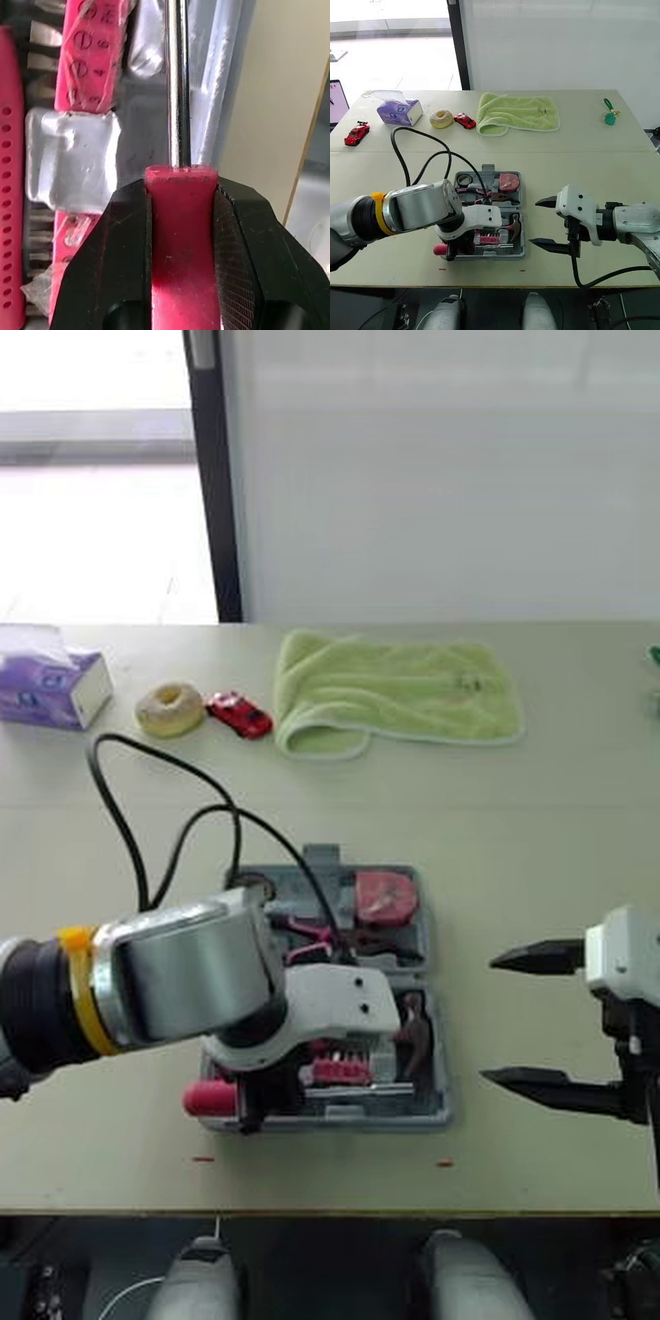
1. I'd like the distance from the camera to the spot at pixel (239, 244). Round it. Reply in plain English.
Somewhere near 3 in.
2. The spot at pixel (33, 65) or the spot at pixel (289, 41): which one is farther away from the camera? Reply in plain English.
The spot at pixel (289, 41), I'd say.
3. Can you tell me which is farther away, the spot at pixel (134, 197) or the spot at pixel (292, 178)? Reply in plain English.
Probably the spot at pixel (292, 178).
4. How far back from the lens is the red bit strip at (94, 51)? Round it. Reply in plain English.
Looks like 4 in.
